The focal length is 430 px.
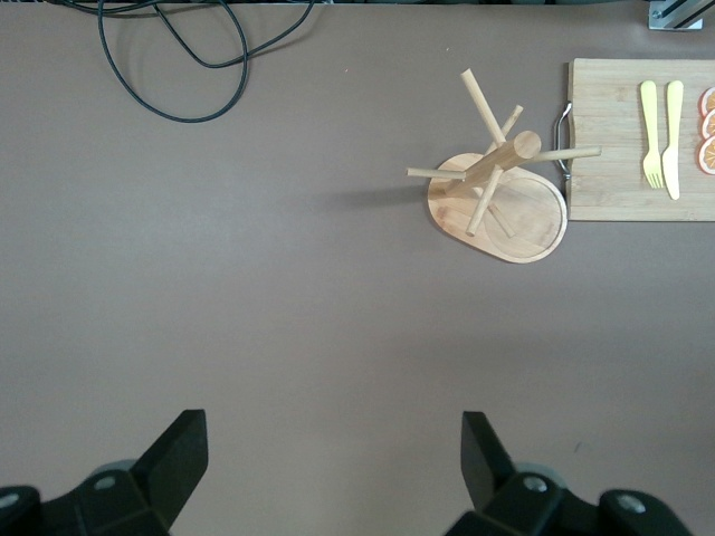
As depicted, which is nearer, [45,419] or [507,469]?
[507,469]

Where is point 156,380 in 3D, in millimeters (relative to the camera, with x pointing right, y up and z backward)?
(-315, -166, -664)

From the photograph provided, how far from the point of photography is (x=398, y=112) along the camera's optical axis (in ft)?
2.138

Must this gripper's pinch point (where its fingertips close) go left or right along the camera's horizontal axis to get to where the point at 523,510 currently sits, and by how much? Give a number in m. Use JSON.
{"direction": "right", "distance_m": 0.046}

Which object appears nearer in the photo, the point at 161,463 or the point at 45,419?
the point at 161,463

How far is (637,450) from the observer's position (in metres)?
0.684

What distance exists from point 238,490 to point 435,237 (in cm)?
50.1

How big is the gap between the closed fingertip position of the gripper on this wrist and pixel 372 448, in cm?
55.5

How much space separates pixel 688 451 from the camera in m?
0.686

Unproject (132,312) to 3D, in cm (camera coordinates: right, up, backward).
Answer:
(-35.0, -6.0, -65.8)

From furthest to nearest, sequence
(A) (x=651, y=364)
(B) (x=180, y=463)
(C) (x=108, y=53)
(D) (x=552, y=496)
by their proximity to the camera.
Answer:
(A) (x=651, y=364) > (C) (x=108, y=53) > (B) (x=180, y=463) > (D) (x=552, y=496)

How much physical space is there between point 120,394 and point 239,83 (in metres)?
0.509

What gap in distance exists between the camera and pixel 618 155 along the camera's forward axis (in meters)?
0.644

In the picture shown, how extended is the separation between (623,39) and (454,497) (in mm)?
754

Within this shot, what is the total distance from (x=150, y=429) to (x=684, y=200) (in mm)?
890

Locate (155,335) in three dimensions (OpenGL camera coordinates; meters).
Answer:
(-0.315, -0.096, -0.661)

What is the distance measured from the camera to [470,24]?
647 mm

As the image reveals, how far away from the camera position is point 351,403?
67.2cm

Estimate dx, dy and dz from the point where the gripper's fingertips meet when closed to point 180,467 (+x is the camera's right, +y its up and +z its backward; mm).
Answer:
(-44, 4, 36)

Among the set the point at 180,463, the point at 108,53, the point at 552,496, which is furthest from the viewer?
the point at 108,53

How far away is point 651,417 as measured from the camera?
0.682 meters

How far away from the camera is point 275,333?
0.664 m

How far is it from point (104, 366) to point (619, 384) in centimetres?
80.4

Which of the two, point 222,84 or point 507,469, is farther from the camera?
point 222,84

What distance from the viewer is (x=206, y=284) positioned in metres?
0.659

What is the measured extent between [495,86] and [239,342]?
0.551 meters

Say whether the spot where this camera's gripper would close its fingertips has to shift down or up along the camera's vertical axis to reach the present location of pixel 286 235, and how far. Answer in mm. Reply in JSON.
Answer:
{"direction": "up", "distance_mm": 119}
